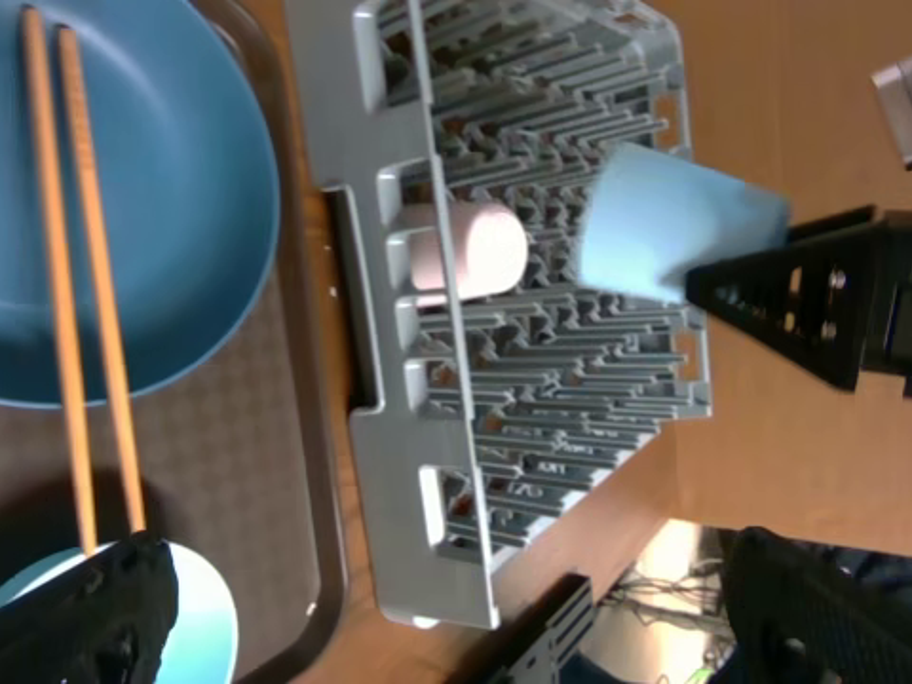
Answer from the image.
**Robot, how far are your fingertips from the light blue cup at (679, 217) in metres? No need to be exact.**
roughly 0.24 meters

